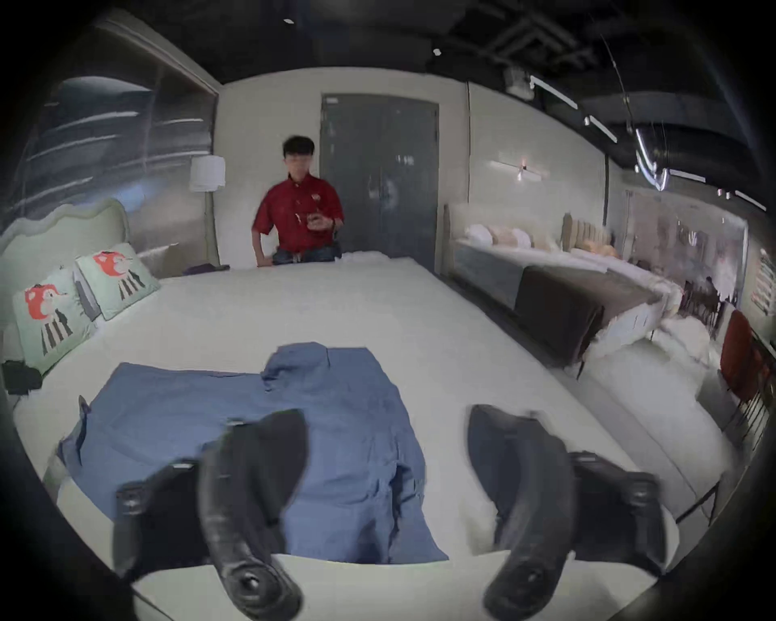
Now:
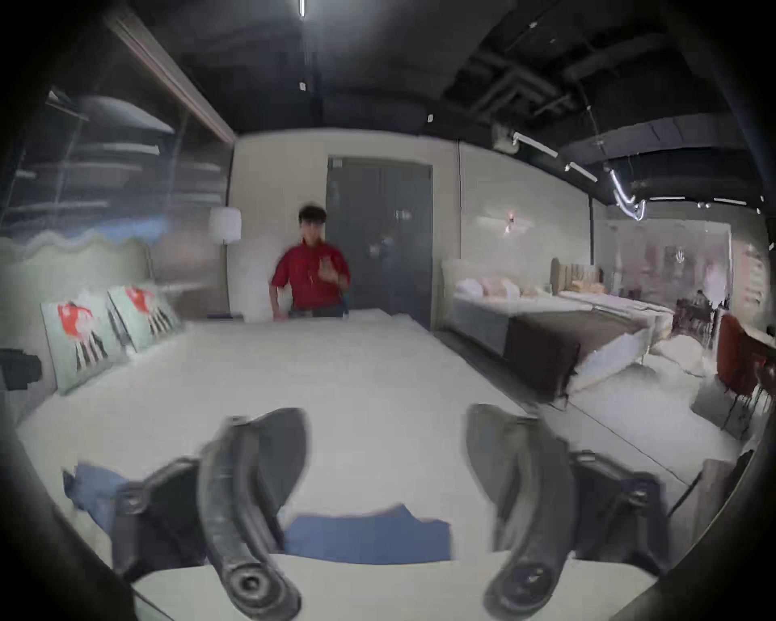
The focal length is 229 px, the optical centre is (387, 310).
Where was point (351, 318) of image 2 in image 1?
[345, 263]
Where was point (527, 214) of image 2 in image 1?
[541, 163]
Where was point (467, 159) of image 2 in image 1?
[477, 100]
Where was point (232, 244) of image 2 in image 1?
[217, 196]
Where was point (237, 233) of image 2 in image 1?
[220, 181]
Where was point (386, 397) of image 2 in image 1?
[381, 367]
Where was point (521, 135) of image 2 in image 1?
[538, 79]
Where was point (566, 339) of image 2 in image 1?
[589, 299]
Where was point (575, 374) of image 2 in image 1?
[595, 340]
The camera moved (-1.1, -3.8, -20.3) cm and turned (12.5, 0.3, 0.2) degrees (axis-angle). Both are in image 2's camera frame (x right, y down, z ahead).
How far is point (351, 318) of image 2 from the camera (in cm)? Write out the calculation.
Same point in image 1: (345, 263)
Lens distortion: small
With the camera's turn undone = (345, 263) rotated by (-12.5, -0.3, -0.2) degrees = (345, 314)
Disparity in x = 345 − 351 = -6 px, too small to triangulate
Depth by eye ≈ 137.8 cm
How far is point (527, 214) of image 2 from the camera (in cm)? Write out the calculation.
Same point in image 1: (541, 163)
Lens distortion: too large to triangulate
Depth by eye ≈ 319.4 cm
